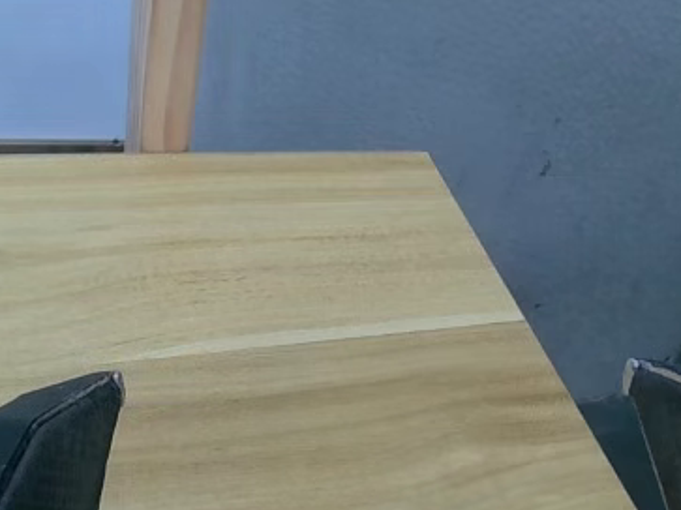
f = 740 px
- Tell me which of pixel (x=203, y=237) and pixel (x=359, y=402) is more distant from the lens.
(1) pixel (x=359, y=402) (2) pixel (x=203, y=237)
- (2)
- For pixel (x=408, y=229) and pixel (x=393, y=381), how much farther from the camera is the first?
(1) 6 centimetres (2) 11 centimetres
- (1)
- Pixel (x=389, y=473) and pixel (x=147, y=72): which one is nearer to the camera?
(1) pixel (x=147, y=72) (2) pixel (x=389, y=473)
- (2)
